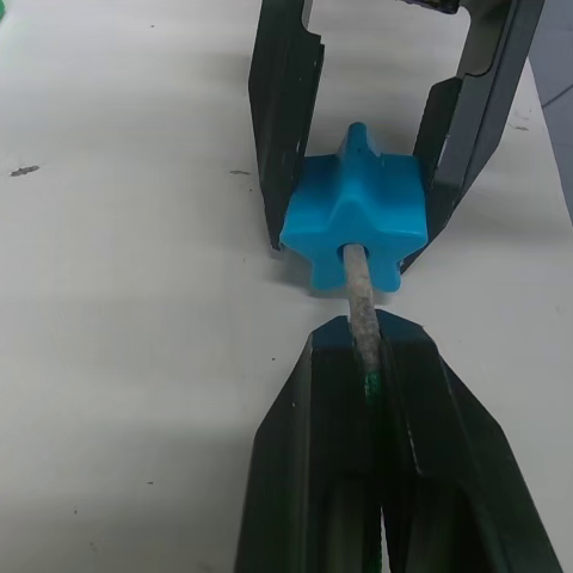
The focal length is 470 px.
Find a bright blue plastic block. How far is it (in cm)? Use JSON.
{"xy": [359, 196], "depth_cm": 10.1}
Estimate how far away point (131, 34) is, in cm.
17.1
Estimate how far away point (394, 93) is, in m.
0.165
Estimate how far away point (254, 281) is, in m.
0.127
